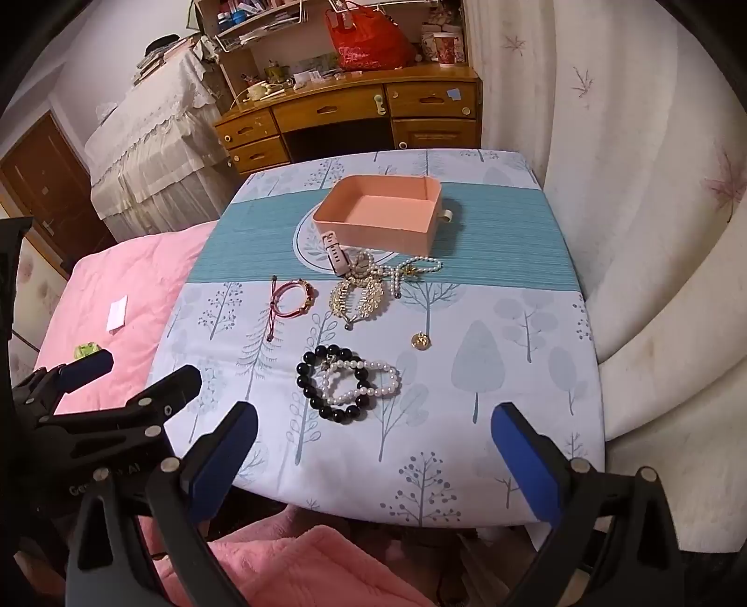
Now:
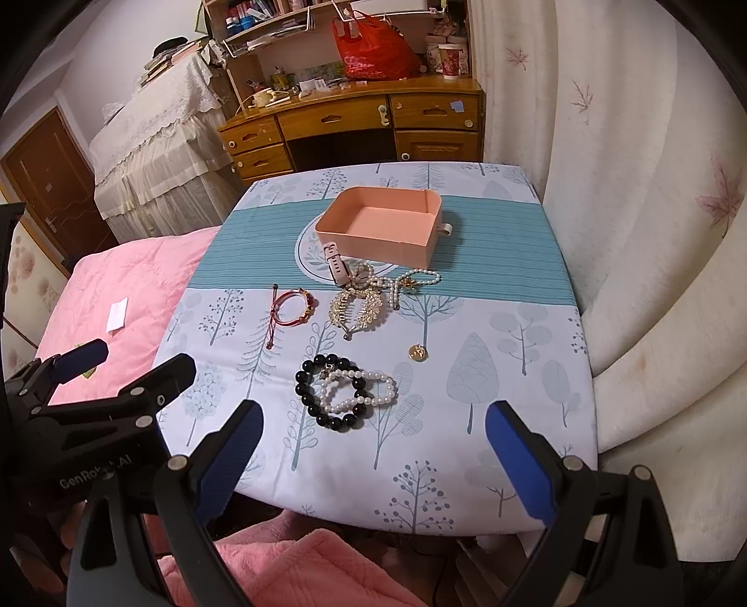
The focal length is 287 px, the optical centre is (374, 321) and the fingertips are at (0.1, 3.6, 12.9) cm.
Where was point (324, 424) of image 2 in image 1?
[327, 417]
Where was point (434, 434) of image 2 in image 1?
[440, 424]
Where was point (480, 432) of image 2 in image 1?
[486, 428]
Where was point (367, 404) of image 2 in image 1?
[370, 395]
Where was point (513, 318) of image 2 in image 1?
[517, 305]
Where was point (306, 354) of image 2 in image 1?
[307, 346]
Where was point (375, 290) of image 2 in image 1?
[376, 278]
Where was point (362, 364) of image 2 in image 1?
[364, 354]
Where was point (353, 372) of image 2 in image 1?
[355, 362]
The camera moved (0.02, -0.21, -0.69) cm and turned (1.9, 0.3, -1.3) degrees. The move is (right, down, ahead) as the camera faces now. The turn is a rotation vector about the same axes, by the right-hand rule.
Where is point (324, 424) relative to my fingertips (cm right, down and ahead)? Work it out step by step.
Match in image 1: (327, 417)
Lens distortion: small
Corrected for the turn = (327, 417) rotated by (-1.9, -0.3, 1.3) degrees = (323, 427)
Parallax in y = 427 − 424 = 3 px, too small to triangulate
Depth ≈ 29.5 cm
Right of the camera ≈ -5.4 cm
Down from the camera ≈ 11.2 cm
Offset = (right, down, depth) − fingertips = (-5.4, 11.2, 29.5) − (0.1, 3.6, 12.9) = (-5.5, 7.6, 16.6) cm
Between the fingers? no
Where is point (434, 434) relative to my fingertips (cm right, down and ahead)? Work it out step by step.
Match in image 1: (440, 424)
Lens distortion: small
Corrected for the turn = (440, 424) rotated by (-1.9, -0.3, 1.3) degrees = (437, 436)
Parallax in x = 437 − 434 = 3 px, too small to triangulate
Depth ≈ 27.8 cm
Right of the camera ≈ 6.3 cm
Down from the camera ≈ 11.8 cm
Offset = (right, down, depth) − fingertips = (6.3, 11.8, 27.8) − (0.1, 3.6, 12.9) = (6.2, 8.2, 14.9) cm
Between the fingers? no
